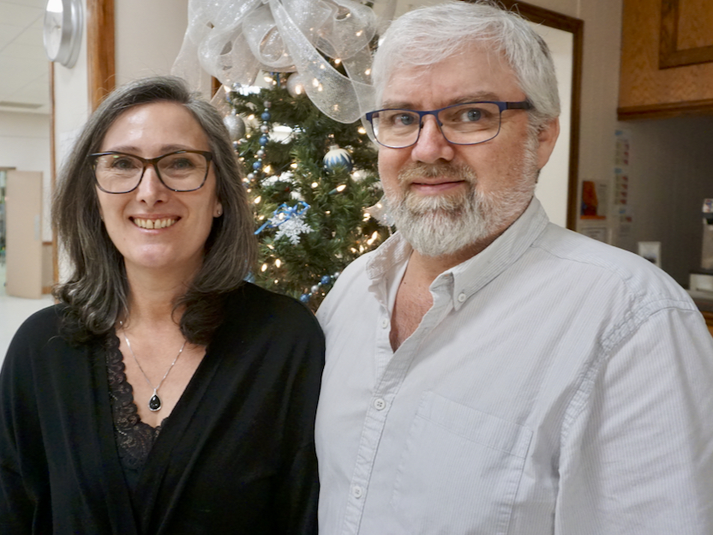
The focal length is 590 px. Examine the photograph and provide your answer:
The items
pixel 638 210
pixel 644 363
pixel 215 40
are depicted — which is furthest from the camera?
pixel 638 210

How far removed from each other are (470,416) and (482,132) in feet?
1.50

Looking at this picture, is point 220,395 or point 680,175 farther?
point 680,175

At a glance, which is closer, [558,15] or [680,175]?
[558,15]

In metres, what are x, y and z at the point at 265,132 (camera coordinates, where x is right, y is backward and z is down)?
(-0.32, -2.07, -0.48)

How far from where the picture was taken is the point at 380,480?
0.94 m

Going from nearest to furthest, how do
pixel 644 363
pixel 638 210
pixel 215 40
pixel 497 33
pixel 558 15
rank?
1. pixel 644 363
2. pixel 497 33
3. pixel 215 40
4. pixel 558 15
5. pixel 638 210

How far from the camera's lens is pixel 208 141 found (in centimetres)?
119

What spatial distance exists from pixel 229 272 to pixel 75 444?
0.44 m

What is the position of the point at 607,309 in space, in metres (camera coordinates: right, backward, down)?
(0.35, -0.84, 0.06)

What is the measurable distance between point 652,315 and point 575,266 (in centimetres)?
14

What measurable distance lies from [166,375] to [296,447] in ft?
0.96

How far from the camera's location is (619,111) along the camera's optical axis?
145 inches

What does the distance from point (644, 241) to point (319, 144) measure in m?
2.76

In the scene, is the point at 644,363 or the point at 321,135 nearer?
the point at 644,363

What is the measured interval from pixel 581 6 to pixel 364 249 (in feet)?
7.68

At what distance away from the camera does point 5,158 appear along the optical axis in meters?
11.2

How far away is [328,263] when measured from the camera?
6.54ft

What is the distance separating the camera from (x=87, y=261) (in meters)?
1.27

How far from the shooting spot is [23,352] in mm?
1129

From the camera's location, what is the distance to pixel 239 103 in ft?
6.92

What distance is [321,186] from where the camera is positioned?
6.37 ft

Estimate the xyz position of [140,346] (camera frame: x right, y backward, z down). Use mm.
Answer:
(-445, -1189, 163)
